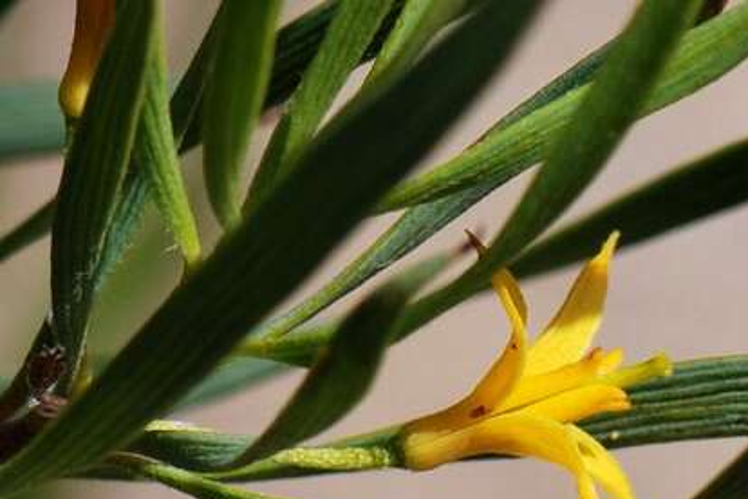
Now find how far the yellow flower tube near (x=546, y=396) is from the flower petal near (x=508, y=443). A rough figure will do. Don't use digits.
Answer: three millimetres
